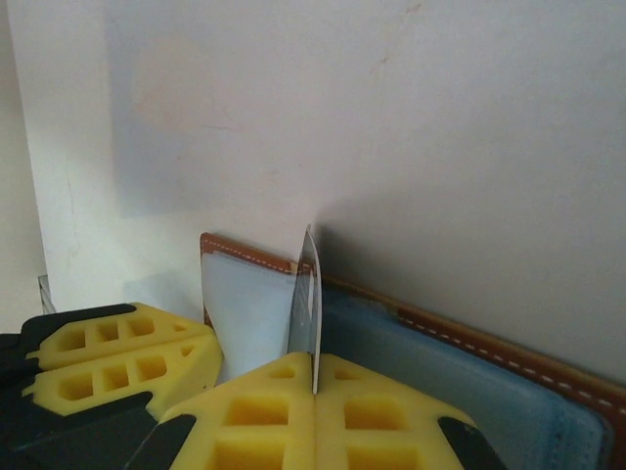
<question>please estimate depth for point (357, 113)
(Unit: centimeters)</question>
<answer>Maybe 9.9 centimeters.</answer>
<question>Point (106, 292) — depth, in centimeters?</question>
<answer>About 31.7 centimeters.</answer>
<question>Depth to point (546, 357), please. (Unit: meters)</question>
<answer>0.074 meters, roughly.</answer>
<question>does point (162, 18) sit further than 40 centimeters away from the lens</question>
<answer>no</answer>
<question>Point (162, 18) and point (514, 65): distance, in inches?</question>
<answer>They're about 6.1 inches apart.</answer>
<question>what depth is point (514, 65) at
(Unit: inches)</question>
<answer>Roughly 2.8 inches.</answer>
